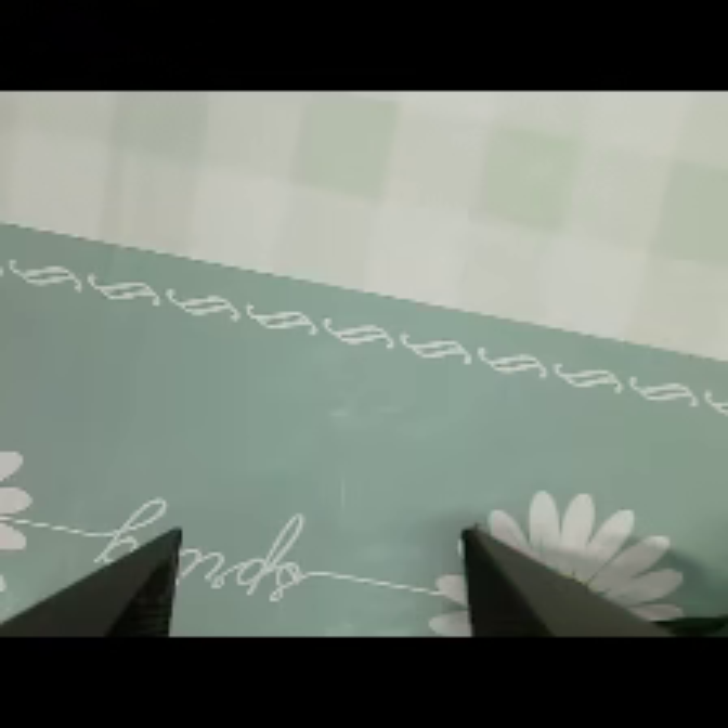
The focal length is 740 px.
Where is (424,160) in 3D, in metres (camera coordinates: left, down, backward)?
(-0.047, -0.105, -0.322)

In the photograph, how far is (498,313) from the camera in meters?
0.335

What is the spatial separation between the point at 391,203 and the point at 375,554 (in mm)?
164

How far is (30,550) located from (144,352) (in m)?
0.113

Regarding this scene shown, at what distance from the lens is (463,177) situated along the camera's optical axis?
0.323 metres

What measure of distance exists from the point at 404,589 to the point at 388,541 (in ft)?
0.086

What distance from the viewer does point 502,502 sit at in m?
0.353

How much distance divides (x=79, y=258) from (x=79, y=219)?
0.67 inches

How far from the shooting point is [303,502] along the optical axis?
0.354 meters

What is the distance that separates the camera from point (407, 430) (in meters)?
0.347

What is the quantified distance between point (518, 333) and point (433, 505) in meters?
0.089

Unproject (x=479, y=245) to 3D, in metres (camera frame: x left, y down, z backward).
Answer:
(-0.072, -0.070, -0.329)

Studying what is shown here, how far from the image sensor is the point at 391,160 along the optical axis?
322mm

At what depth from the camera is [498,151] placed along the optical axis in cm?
32.0

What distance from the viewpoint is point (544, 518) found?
13.94 inches

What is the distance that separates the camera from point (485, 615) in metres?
0.179

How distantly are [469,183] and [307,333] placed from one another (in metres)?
0.096

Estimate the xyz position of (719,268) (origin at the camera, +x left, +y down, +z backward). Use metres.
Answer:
(-0.177, -0.060, -0.329)
